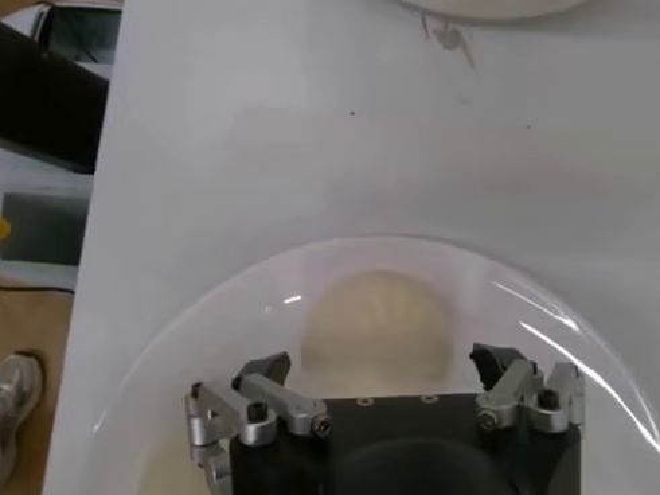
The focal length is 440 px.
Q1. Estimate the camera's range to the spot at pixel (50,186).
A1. 79.6 cm

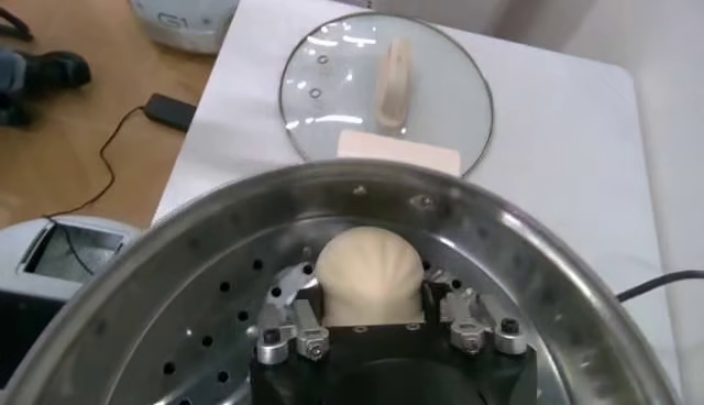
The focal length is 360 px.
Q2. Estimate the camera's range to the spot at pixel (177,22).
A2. 119.8 cm

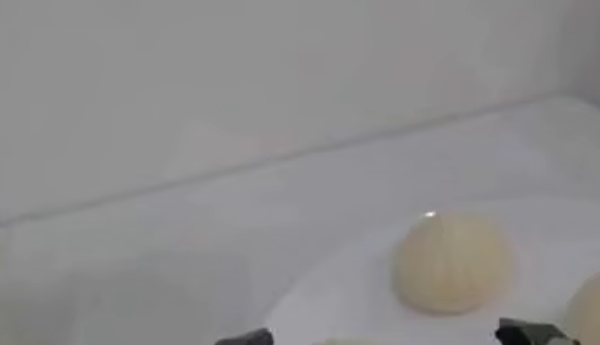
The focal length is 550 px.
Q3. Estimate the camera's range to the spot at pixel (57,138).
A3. 64.8 cm

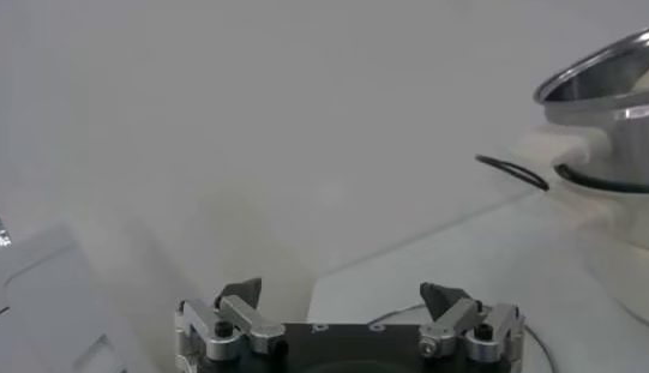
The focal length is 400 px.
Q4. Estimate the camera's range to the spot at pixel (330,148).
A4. 68.3 cm

